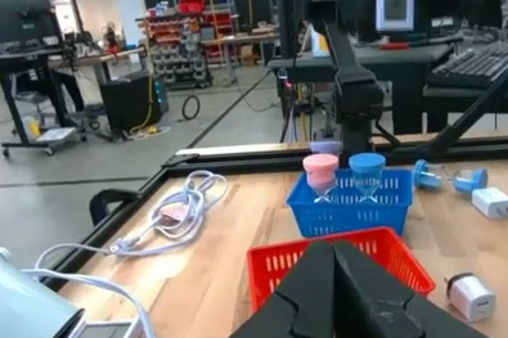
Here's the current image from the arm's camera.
Suppose the white plug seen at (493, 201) gets flicked horizontally so it crosses the whole picture before leaving. Does it go right or left? Return JSON.
Answer:
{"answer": "left"}
In a NumPy image array indexed as img[row, col] with row 0 at the top, is the row index of the white plug smaller than that of the white charger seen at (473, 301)? Return JSON.
Answer:
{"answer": "yes"}
